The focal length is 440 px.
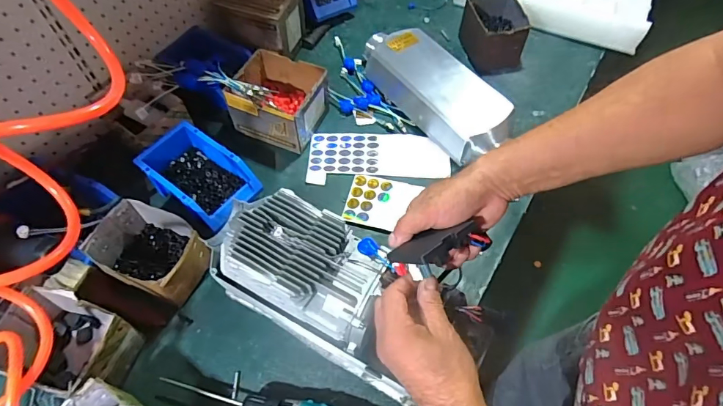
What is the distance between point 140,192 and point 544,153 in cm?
65.6

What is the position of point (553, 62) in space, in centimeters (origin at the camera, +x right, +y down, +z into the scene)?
(44.2, -32.2, 100.0)

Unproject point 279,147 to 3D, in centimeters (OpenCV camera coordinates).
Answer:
(-15.7, -10.6, 83.7)

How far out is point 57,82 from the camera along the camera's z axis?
0.70m

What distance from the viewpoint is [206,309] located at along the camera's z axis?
2.183ft

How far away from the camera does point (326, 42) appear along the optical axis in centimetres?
100.2

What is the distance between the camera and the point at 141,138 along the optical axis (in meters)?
0.73

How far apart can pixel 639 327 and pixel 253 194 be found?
587 mm

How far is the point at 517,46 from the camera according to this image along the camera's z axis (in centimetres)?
91.7

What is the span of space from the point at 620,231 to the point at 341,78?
109.3 cm

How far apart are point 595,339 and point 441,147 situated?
53.2 centimetres

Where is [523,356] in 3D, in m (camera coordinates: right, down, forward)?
(0.322, 0.304, 0.864)

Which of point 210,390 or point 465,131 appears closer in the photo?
point 210,390

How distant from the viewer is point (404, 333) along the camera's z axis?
15.33 inches

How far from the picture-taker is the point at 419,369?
1.243 ft

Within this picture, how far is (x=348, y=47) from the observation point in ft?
3.31

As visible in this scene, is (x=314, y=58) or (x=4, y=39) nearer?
(x=4, y=39)

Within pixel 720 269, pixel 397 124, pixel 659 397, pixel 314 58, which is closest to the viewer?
pixel 720 269

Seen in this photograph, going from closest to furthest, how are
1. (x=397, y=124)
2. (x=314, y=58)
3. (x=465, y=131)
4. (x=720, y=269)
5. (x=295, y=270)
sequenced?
(x=720, y=269) < (x=295, y=270) < (x=465, y=131) < (x=397, y=124) < (x=314, y=58)

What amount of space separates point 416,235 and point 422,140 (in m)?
0.42

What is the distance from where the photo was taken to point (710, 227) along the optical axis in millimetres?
250

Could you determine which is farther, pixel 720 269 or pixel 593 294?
pixel 593 294

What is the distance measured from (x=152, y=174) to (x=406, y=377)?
1.738 feet
